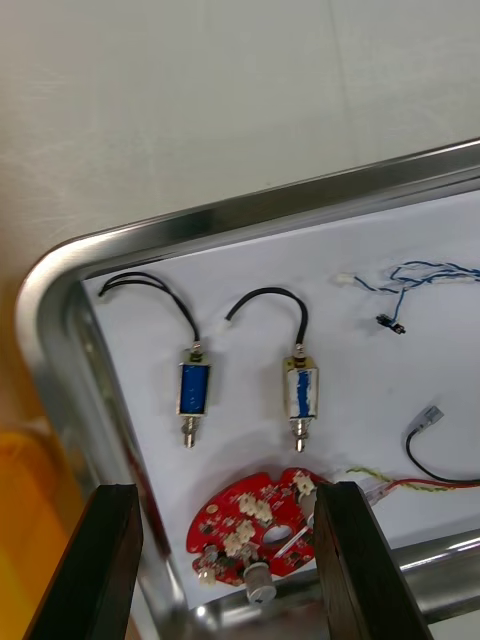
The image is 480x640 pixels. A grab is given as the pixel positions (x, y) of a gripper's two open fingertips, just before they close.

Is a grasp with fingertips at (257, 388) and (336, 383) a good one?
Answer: Yes

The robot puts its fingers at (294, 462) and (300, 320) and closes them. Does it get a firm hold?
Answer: No

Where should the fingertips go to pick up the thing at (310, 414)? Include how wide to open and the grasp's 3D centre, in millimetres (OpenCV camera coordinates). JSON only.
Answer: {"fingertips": [[262, 396], [331, 391]], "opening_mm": 38, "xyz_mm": [35, 44, 208]}

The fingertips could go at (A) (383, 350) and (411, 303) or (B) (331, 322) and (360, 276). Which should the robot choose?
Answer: A

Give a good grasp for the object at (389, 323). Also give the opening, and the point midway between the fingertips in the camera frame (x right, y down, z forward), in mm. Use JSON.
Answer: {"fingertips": [[374, 345], [402, 299]], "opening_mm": 27, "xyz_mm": [83, 7, 206]}

